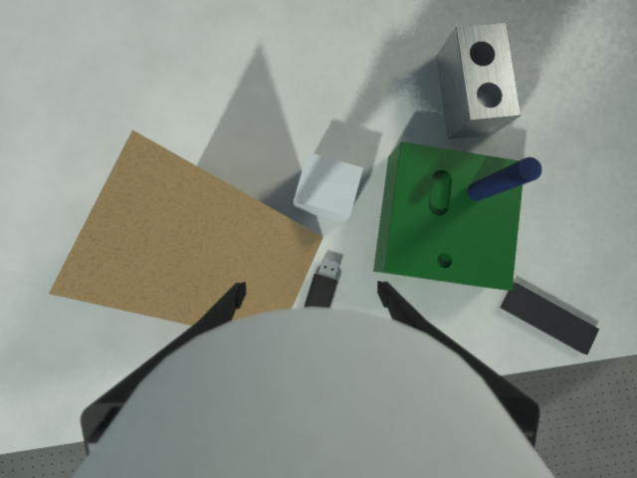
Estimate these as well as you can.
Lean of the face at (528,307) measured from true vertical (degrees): 90°
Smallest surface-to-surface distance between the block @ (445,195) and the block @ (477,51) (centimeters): 2 centimeters
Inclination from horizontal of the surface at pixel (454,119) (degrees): 90°
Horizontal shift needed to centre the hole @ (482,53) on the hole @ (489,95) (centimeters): 3 centimeters
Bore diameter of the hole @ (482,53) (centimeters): 2 centimeters
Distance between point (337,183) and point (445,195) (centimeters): 7 centimeters
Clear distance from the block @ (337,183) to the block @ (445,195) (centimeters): 2 centimeters
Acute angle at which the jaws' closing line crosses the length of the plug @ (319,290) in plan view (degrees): 72°
